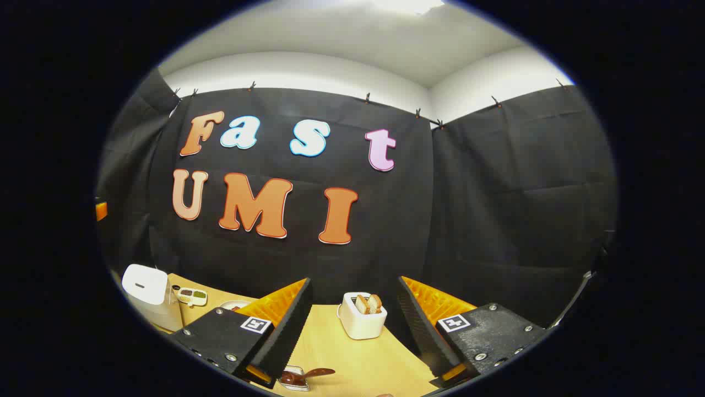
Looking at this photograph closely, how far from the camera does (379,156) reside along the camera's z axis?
1002 millimetres

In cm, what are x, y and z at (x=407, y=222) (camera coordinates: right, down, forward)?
(30.5, 13.8, 100.9)

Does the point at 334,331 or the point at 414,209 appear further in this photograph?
the point at 414,209

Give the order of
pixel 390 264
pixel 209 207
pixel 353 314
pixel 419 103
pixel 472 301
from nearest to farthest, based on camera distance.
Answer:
pixel 353 314, pixel 472 301, pixel 209 207, pixel 390 264, pixel 419 103

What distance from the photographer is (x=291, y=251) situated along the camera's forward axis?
2.539ft

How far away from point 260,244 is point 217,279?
392 mm

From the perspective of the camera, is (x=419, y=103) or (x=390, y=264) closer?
(x=390, y=264)

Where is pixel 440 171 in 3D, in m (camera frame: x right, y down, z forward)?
(0.572, -0.237, 1.091)

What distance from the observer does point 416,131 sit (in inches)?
45.57

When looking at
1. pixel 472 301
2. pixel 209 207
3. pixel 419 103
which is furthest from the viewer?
pixel 419 103

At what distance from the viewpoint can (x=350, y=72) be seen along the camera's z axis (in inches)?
51.71

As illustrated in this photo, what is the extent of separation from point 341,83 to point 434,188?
1.275 meters

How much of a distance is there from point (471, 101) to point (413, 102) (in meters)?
0.671

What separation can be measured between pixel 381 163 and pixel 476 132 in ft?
2.280

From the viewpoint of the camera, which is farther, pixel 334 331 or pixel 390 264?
pixel 390 264

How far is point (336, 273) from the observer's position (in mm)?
843

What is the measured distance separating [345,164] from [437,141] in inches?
31.35

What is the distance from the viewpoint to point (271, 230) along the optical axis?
2.457 ft

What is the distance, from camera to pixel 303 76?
1103 mm

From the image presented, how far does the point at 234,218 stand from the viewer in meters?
0.694

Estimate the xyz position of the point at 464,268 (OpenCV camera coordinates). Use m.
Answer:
(0.548, 0.384, 0.710)

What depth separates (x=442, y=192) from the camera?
1031 millimetres

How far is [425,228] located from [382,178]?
44.7 centimetres
